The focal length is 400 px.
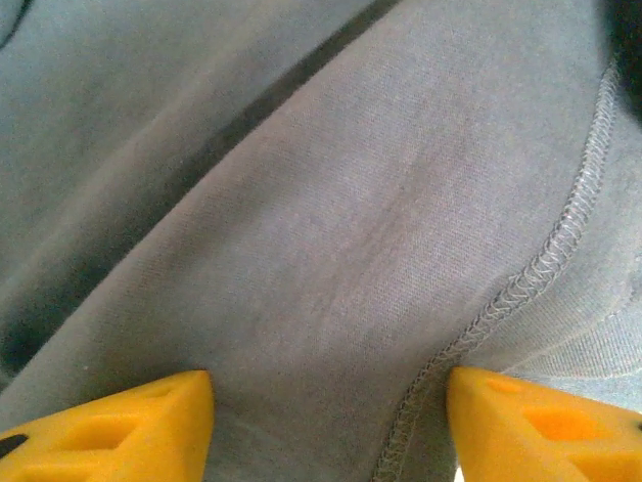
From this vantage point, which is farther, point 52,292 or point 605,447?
point 52,292

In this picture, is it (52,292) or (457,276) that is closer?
(457,276)

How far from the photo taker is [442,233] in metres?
0.086

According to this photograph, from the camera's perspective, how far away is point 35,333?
0.377ft

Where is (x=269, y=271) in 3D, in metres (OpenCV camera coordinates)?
(-0.012, 0.007, 0.091)

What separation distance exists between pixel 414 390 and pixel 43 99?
14.8 cm

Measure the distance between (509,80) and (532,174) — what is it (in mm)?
23

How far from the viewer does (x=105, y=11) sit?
0.443ft

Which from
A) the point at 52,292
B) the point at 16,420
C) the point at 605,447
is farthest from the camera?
the point at 52,292

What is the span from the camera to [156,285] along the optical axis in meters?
0.088

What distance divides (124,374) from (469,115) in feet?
0.314

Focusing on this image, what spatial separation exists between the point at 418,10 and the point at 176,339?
95 mm

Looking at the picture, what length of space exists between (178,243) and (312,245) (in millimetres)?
30

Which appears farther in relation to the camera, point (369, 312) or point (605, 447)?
point (369, 312)

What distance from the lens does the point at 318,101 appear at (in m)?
0.093

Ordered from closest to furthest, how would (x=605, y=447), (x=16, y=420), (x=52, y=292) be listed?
(x=605, y=447), (x=16, y=420), (x=52, y=292)

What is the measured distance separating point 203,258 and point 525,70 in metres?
0.087

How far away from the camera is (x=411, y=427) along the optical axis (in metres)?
0.091

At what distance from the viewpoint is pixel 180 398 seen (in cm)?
7.7

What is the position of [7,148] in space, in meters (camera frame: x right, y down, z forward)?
(-0.106, -0.031, 0.133)

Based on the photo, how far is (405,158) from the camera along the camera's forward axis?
91mm

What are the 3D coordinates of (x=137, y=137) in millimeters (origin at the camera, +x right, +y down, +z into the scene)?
(-58, -33, 126)

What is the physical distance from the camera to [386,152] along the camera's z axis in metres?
0.091
